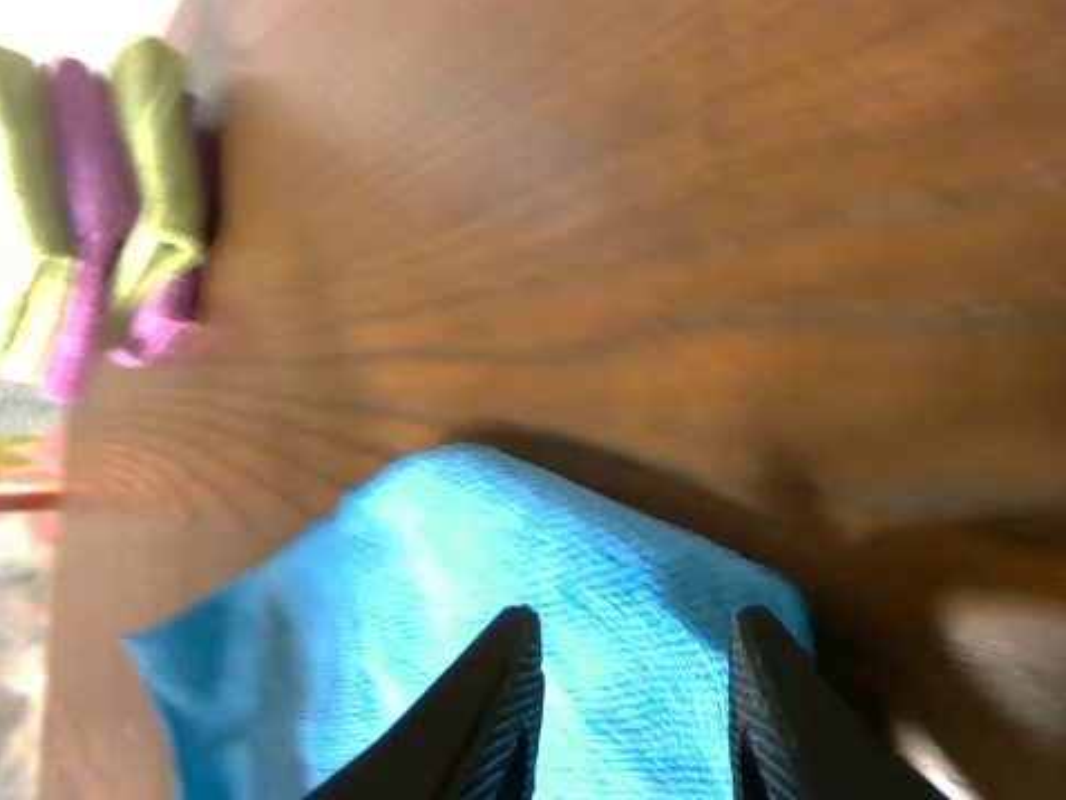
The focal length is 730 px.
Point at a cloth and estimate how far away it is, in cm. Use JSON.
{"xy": [164, 244], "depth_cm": 35.1}
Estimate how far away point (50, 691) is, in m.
0.724
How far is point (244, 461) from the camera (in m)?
0.307
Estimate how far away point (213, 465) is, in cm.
34.1
